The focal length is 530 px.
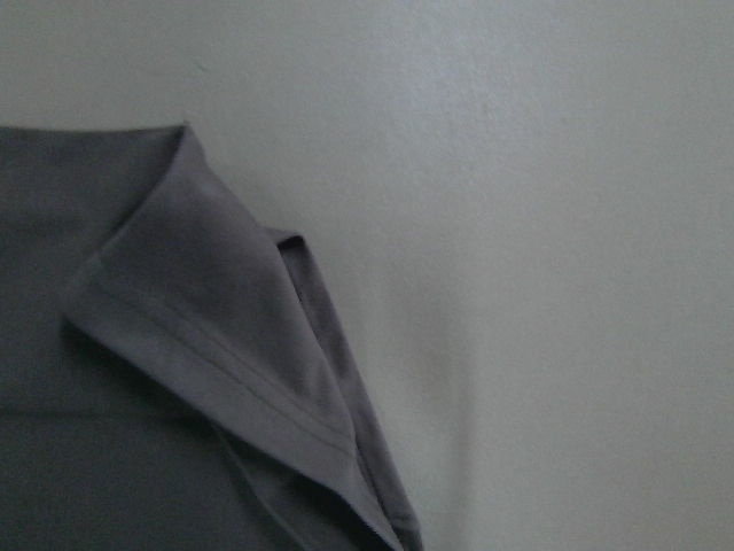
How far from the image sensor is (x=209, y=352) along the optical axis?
194 millimetres

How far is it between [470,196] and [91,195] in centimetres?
14.4

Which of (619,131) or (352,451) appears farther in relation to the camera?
(619,131)

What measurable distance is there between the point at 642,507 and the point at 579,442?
0.038 m

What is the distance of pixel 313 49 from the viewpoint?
0.687ft

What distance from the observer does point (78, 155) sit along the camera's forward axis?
0.636 ft

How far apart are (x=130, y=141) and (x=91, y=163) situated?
1.6 centimetres

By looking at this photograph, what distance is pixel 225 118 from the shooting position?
203mm

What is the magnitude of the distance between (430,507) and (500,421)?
43 millimetres

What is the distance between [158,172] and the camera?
0.194 m

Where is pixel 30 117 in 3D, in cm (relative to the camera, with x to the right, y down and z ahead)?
(-12.4, -5.7, 19.4)

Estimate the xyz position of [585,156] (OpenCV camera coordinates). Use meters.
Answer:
(0.091, -0.049, 0.223)

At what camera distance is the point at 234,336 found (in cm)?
19.6

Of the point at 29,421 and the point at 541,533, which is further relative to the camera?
the point at 541,533

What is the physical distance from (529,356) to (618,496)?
6.8 centimetres

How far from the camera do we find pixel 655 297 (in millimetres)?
223

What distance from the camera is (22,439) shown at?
0.609ft

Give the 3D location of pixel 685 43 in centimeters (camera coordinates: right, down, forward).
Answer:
(14.0, -10.2, 23.3)

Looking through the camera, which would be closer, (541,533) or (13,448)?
(13,448)

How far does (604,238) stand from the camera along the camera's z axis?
0.727ft

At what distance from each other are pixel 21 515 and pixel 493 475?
0.565 ft
